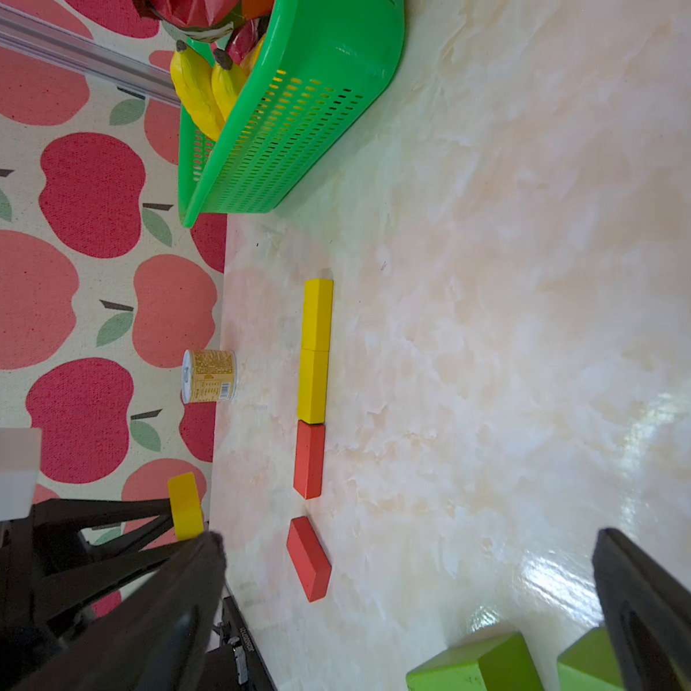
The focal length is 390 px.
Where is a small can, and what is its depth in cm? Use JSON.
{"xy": [207, 365], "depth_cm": 57.4}
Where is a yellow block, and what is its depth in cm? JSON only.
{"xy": [315, 358], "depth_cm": 34.4}
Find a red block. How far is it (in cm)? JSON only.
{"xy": [303, 545], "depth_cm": 34.0}
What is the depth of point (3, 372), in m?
0.577
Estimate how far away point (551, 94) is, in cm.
18.1
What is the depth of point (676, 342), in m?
0.137
